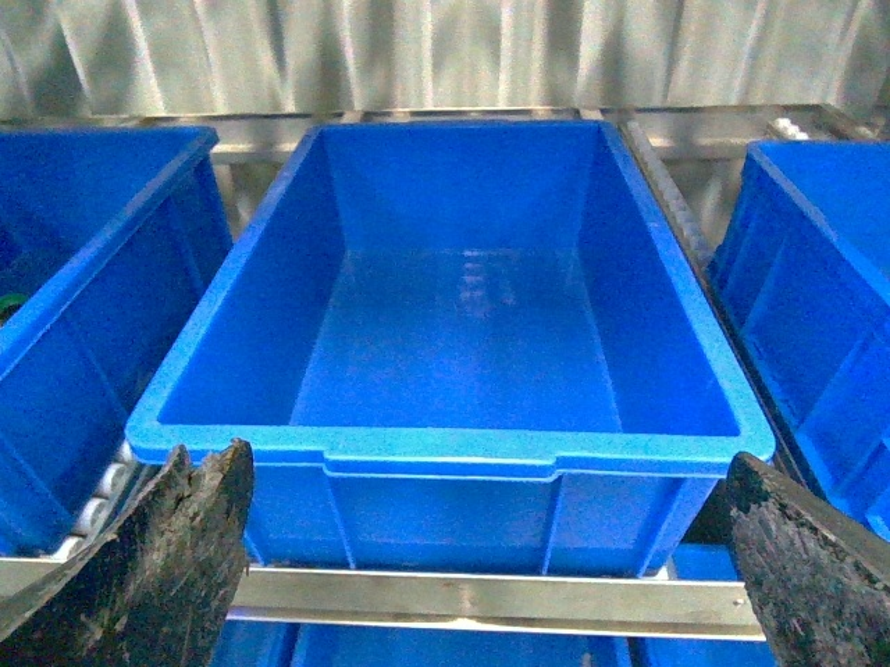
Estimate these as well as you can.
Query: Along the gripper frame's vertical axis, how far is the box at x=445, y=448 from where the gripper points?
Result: Down: 0.122 m.
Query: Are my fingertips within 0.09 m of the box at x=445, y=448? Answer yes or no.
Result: No.
